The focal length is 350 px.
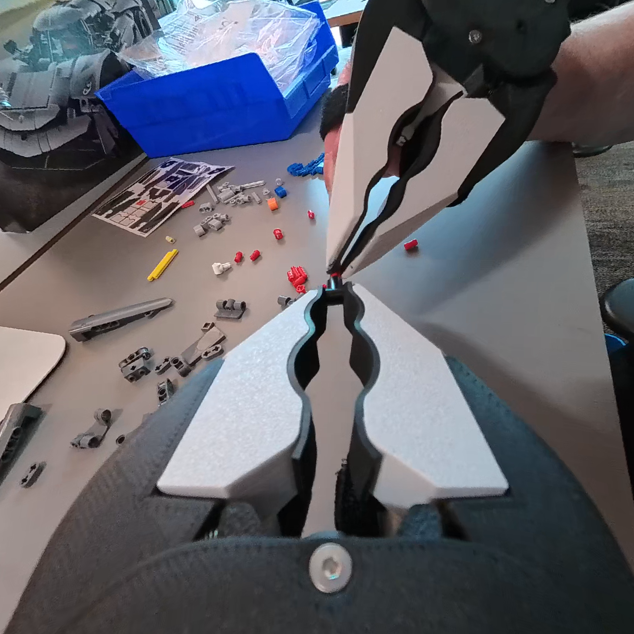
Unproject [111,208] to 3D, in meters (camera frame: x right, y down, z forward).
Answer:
(-0.279, -0.148, 0.498)

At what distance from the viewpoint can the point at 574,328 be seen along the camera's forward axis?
7.41 inches

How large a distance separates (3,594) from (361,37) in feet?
1.052

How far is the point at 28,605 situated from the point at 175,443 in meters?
0.029

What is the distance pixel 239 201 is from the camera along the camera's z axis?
1.313 ft

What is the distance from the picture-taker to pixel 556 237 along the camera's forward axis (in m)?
0.234

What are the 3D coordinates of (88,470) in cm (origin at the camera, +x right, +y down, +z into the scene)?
(-14.2, 9.6, 22.4)

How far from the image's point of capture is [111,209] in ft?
1.626

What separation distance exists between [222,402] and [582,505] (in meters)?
0.073

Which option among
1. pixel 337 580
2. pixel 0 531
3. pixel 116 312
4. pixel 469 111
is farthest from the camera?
pixel 116 312

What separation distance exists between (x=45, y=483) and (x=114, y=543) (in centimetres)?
23.1

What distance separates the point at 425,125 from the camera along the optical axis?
173mm

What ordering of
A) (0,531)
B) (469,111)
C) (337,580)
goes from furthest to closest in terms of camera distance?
(0,531) > (469,111) > (337,580)

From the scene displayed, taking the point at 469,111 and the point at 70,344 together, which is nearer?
the point at 469,111

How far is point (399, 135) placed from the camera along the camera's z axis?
0.557ft

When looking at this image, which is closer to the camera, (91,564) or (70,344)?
(91,564)

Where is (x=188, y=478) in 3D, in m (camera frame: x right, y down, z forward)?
(-0.024, 0.030, 0.065)

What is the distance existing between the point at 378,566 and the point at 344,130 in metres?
0.153

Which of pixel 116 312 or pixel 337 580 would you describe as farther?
pixel 116 312

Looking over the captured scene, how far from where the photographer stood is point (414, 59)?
149mm

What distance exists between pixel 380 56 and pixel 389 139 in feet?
0.109

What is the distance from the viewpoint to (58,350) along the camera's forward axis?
31.1cm

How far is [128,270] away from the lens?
1.228ft
